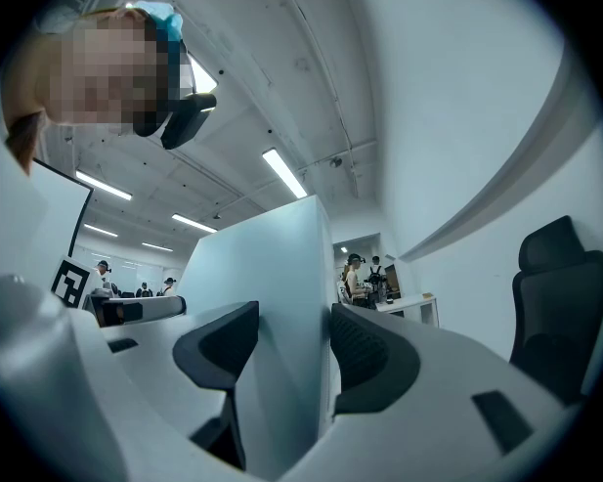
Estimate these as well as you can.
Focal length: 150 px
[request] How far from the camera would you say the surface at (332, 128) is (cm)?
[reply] 187 centimeters
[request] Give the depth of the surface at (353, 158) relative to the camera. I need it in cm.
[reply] 223 centimeters
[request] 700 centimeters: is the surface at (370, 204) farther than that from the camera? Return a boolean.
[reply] False
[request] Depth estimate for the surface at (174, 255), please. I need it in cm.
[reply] 533 centimeters
